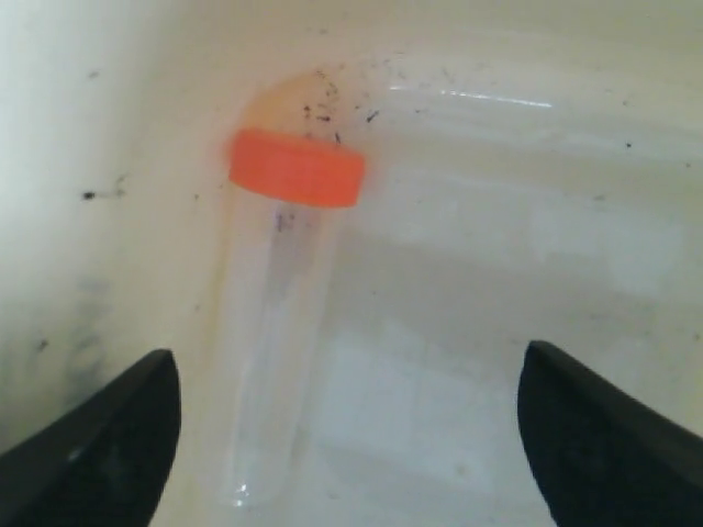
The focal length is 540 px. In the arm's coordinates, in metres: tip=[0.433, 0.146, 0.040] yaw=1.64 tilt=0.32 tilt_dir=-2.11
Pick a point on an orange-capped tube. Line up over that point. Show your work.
Orange-capped tube: at (297, 183)
Where the gripper would land: (380, 328)
Error right in the image ≈ -0.018 m
Error up in the image ≈ 0.042 m
Image right, in the arm's axes = (cos(yaw), sin(yaw)) = (cos(1.64), sin(1.64)) = (-0.069, 0.998)
Image up, in the arm's axes = (-sin(yaw), cos(yaw)) = (-0.998, -0.069)
Move = error right × image right + error up × image up = -0.018 × (-0.069, 0.998) + 0.042 × (-0.998, -0.069) = (-0.041, -0.021) m
Goal = tip + move = (0.433, 0.146) + (-0.041, -0.021) = (0.392, 0.125) m
Length of the move = √((-0.041)² + (-0.021)²) = 0.046 m
Lined up already (within 0.02 m)? 0.046 ≥ 0.02, so no
